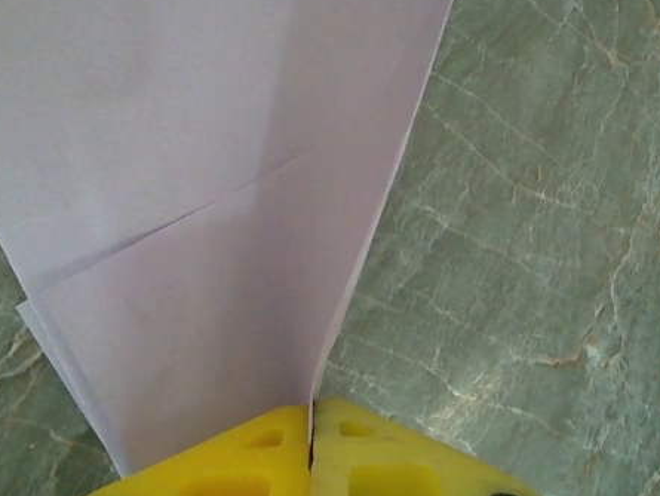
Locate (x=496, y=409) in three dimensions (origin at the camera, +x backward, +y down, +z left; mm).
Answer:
(-109, 29, -30)

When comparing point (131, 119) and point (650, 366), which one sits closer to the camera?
point (131, 119)

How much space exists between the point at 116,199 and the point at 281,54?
41 millimetres

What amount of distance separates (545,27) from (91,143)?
9.8 centimetres

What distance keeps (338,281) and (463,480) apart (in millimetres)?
44

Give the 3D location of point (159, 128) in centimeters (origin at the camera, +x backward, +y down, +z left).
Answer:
(-9.7, -2.0, 2.9)

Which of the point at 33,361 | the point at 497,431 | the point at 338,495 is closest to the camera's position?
the point at 338,495

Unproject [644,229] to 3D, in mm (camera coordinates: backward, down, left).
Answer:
(-128, -4, -68)

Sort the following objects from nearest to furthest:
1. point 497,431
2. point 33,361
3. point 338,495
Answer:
point 338,495
point 33,361
point 497,431

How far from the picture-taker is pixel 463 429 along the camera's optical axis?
107 millimetres

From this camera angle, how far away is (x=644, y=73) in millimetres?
135

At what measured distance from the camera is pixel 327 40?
0.111m

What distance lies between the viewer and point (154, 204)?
0.313 feet

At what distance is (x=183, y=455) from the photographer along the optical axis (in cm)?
7.5

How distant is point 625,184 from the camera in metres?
0.128

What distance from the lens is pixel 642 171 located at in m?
0.130

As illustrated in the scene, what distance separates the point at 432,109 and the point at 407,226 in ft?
0.081

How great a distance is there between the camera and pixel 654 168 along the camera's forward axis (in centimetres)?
13.2

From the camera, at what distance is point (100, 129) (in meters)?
0.094

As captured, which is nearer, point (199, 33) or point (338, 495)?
point (338, 495)

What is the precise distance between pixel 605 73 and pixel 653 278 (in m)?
0.047

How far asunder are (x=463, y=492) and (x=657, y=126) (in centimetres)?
10.7
